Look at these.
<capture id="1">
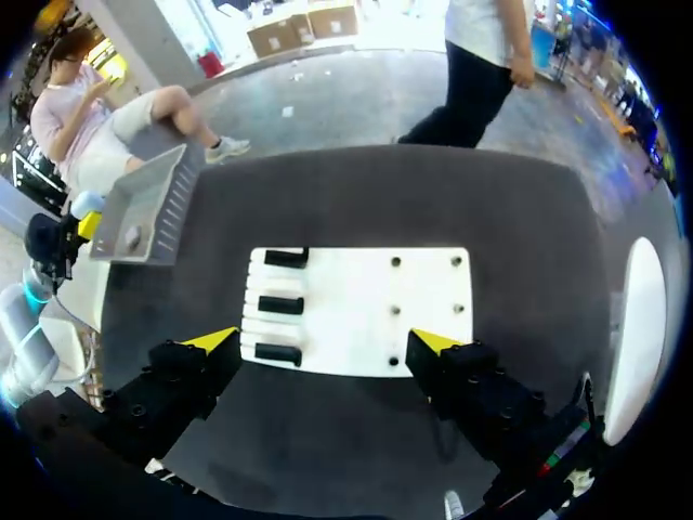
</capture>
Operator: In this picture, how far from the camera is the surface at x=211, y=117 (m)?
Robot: 1.792 m
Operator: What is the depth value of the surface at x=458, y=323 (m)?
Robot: 0.233 m
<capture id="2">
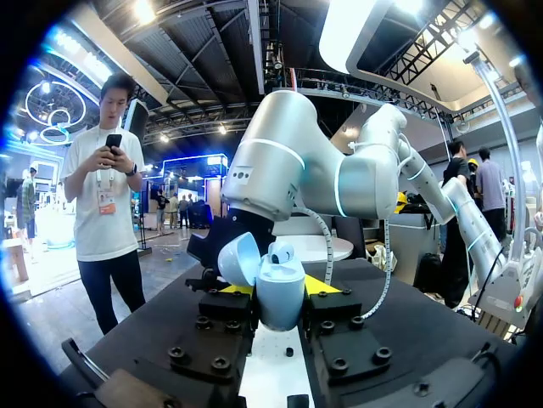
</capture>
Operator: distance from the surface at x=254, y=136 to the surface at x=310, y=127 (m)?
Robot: 0.076 m
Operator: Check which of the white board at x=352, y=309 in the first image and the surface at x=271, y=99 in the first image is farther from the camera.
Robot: the surface at x=271, y=99 in the first image
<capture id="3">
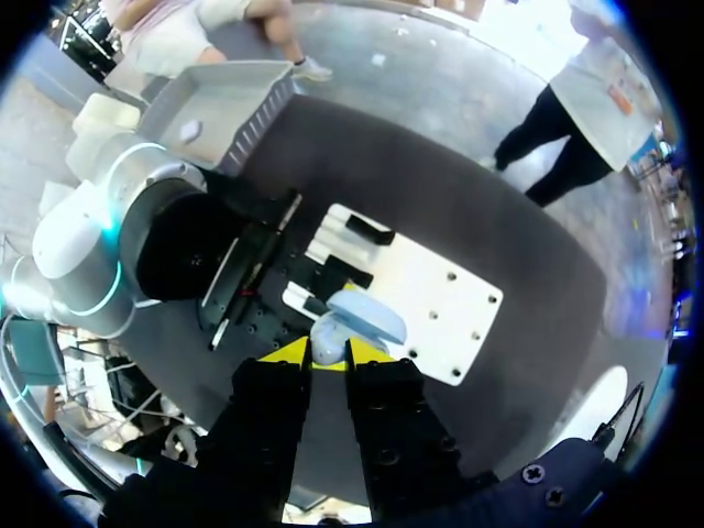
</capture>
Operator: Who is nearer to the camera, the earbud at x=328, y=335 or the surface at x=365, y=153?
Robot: the earbud at x=328, y=335
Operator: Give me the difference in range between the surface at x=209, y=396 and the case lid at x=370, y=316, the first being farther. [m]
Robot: 0.195 m
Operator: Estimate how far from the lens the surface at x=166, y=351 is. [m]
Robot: 0.328 m
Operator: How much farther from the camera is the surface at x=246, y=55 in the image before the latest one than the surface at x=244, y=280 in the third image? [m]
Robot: 2.724 m
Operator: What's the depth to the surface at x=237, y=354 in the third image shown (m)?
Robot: 0.319 m
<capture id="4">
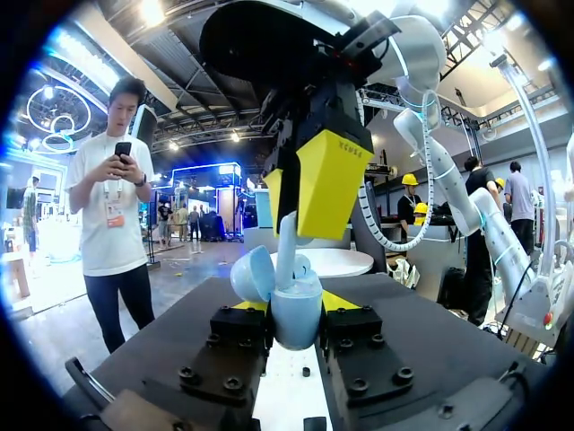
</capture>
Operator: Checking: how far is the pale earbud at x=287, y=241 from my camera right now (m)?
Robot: 0.083 m
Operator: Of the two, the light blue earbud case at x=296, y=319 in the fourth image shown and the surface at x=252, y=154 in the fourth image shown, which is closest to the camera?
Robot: the light blue earbud case at x=296, y=319 in the fourth image shown
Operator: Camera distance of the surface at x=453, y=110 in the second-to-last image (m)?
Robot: 1.111 m
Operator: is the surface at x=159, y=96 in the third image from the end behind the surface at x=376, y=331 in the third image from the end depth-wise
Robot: yes
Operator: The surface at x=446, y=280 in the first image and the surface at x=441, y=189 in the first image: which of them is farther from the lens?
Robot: the surface at x=441, y=189 in the first image
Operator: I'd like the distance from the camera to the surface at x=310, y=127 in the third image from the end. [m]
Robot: 0.219 m
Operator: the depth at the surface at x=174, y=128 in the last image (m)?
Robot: 5.346 m
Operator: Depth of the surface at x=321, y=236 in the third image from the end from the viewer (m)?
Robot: 1.341 m
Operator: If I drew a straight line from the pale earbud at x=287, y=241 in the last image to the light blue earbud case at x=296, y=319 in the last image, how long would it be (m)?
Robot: 0.040 m
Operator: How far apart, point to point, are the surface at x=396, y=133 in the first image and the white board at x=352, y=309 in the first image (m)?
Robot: 1.351 m
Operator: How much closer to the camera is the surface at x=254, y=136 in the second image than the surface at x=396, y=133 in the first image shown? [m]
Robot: 1.064 m
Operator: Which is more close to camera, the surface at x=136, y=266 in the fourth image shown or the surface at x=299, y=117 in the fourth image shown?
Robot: the surface at x=299, y=117 in the fourth image shown
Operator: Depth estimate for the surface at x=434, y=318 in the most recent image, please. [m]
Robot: 0.289 m
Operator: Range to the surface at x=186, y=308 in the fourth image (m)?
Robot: 0.378 m
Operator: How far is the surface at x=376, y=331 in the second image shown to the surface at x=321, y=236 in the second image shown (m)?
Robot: 1.125 m
